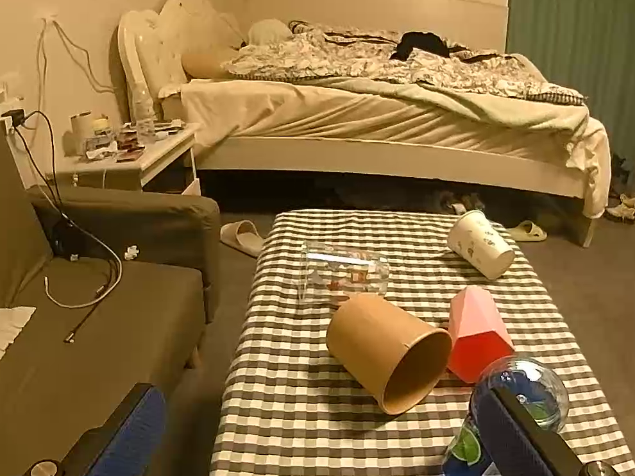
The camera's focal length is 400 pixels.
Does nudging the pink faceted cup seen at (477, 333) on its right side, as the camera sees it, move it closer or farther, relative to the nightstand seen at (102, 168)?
Closer
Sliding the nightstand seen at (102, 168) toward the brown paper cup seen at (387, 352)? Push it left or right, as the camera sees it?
Right
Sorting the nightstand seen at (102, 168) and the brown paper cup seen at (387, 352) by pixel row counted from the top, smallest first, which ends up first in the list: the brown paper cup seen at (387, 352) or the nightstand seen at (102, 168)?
The nightstand
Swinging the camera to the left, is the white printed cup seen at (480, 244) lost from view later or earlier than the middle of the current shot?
Earlier
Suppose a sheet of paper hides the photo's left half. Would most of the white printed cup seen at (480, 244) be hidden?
No
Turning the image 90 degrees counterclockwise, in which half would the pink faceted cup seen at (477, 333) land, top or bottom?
Top
